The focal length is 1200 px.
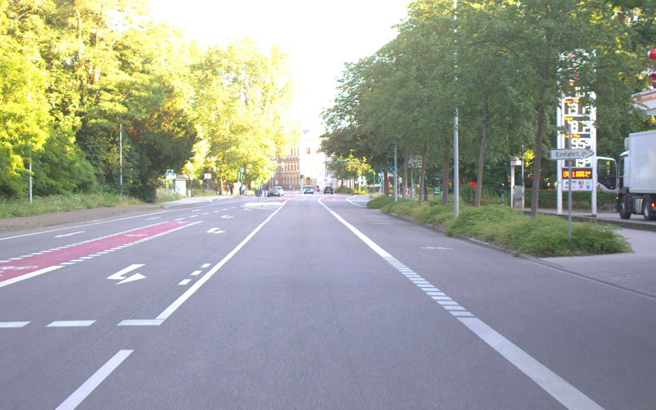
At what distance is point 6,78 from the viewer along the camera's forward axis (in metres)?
62.3

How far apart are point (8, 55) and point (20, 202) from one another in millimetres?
7714

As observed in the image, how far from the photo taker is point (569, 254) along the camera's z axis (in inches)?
1040

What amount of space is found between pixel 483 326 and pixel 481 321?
42 cm

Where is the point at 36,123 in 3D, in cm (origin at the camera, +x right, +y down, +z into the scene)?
(-1539, -427, 6345)

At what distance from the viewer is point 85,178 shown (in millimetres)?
77726

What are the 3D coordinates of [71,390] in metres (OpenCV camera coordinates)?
(-1.88, 1.35, 8.84)

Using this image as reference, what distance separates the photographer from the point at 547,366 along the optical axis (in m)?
10.3

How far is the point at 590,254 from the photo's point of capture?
86.8 feet

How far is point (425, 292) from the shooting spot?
57.1ft

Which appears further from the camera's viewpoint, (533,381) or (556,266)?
(556,266)

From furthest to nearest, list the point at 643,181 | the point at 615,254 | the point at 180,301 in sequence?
the point at 643,181
the point at 615,254
the point at 180,301

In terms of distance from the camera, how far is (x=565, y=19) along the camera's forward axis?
29567 millimetres

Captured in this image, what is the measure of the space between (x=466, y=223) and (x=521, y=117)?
3.85 m

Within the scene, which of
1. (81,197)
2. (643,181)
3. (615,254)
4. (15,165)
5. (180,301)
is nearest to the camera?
(180,301)

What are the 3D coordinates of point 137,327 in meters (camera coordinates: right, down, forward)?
(-2.01, 1.29, 12.70)

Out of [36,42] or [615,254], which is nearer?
[615,254]

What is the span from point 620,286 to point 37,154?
46921 millimetres

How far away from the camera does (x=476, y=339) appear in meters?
12.1

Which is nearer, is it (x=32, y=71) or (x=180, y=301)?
(x=180, y=301)

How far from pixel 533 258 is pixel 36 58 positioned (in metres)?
51.5

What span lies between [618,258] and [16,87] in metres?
45.0

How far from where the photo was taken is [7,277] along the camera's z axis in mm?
20584
